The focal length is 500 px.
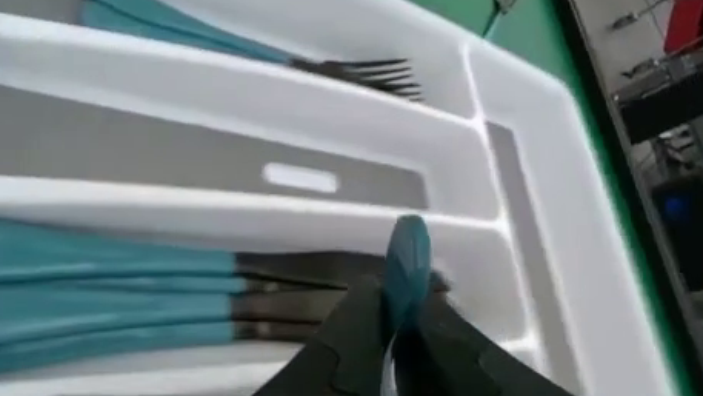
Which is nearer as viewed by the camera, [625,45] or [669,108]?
[669,108]

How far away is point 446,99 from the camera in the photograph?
304 mm

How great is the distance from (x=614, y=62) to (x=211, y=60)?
3.61 m

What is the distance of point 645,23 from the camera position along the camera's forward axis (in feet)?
13.39

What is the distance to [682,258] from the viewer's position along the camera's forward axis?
2.14m

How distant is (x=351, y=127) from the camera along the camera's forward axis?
0.26m

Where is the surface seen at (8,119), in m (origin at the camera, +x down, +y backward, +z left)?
(-0.027, -0.166, 0.117)

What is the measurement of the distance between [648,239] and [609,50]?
330.5 centimetres

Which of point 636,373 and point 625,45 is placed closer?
point 636,373

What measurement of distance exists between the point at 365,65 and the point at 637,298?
22.7 centimetres

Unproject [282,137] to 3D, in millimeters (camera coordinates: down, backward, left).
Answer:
(-29, -241, 34)

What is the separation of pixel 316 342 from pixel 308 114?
0.578ft

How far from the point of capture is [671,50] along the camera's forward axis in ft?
11.10

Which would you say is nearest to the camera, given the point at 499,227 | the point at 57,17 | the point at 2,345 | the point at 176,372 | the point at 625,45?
the point at 2,345

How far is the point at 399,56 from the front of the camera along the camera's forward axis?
29.5 cm

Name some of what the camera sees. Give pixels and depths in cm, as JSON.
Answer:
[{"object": "teal handle", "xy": [408, 255], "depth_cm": 9.3}]

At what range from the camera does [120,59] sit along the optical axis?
17.7cm

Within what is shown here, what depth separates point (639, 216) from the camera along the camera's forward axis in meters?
0.49
